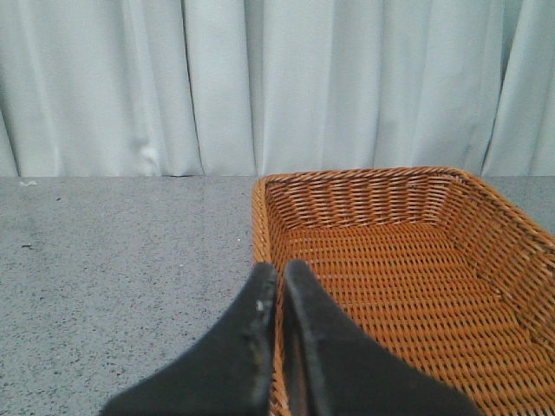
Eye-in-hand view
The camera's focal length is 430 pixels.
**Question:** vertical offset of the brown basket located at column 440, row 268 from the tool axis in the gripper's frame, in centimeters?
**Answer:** down 14 centimeters

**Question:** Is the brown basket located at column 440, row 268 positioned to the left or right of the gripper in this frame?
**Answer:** right

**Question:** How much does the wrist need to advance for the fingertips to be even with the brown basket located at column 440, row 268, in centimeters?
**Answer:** 25 centimeters

